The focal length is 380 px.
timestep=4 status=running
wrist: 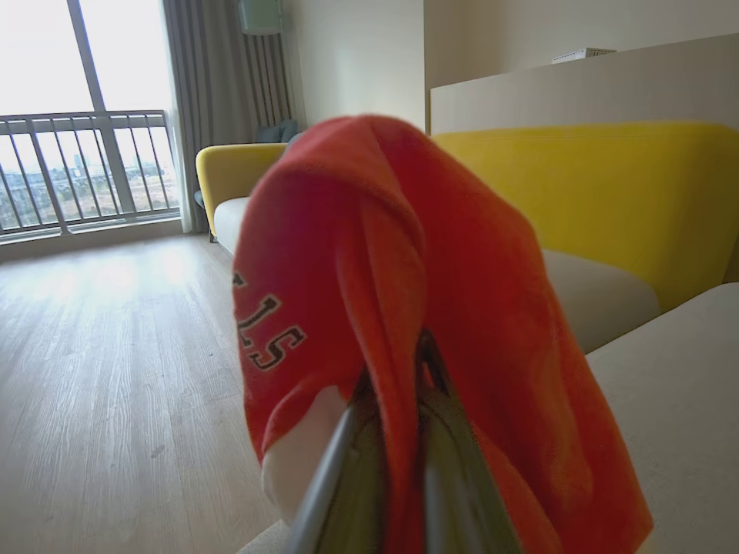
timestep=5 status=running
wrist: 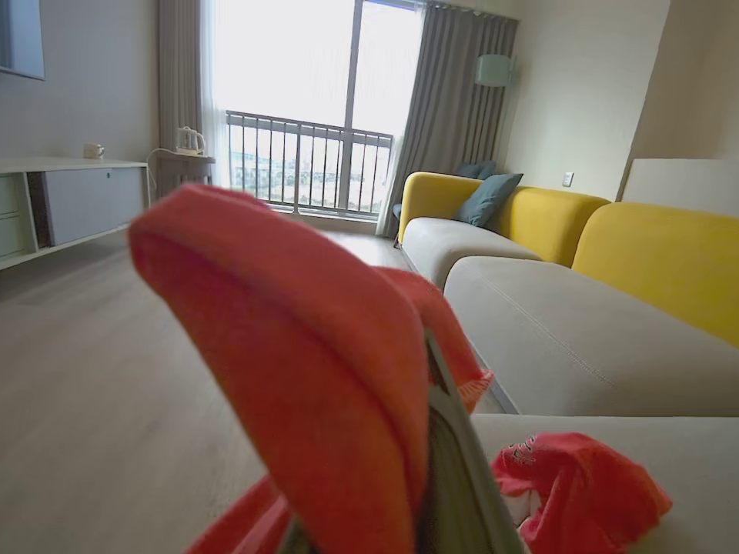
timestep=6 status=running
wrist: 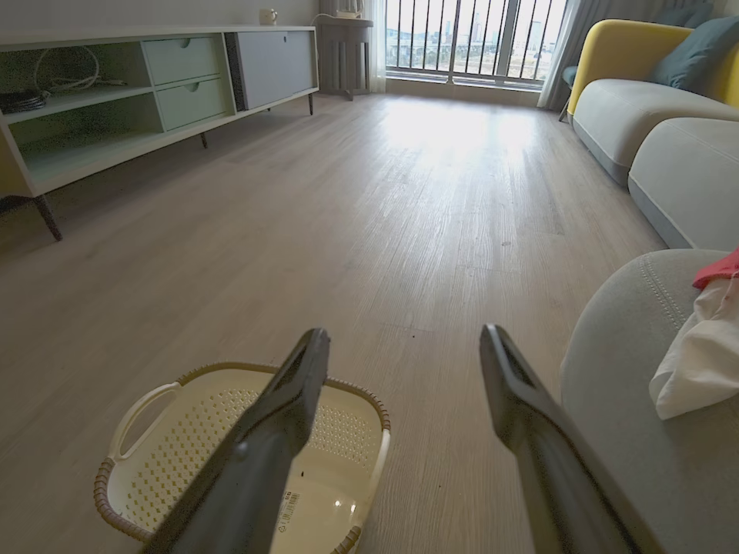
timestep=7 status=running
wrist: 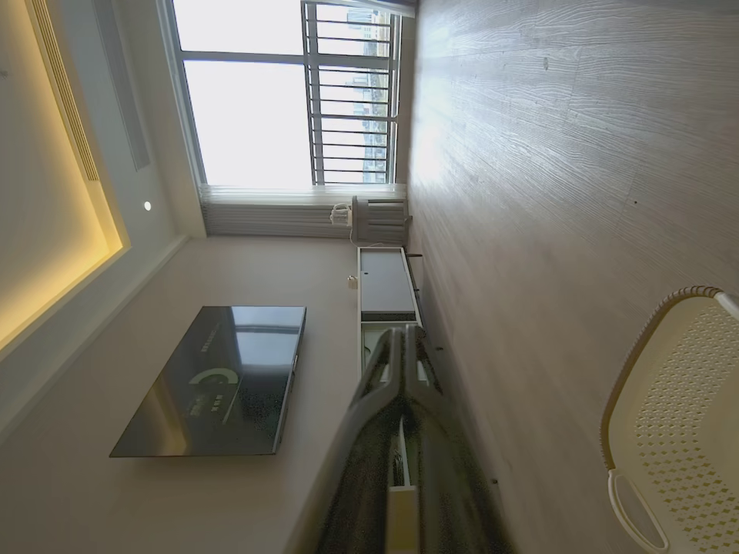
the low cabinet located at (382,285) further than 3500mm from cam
No

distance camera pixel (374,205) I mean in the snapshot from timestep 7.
3649mm

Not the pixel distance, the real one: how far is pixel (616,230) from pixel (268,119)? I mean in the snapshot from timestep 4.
3296mm

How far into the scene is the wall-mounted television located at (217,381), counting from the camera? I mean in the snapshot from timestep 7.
2268mm

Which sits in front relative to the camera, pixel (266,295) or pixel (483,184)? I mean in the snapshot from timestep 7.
Pixel (483,184)

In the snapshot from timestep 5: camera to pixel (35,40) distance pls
1926mm

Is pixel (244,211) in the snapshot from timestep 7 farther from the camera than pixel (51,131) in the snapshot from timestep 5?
Yes

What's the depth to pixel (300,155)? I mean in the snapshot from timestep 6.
1901mm

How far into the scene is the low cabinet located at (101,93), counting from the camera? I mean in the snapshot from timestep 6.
1252mm

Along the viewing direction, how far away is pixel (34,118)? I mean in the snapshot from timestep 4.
2979mm

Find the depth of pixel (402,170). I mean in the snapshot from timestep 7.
3909mm

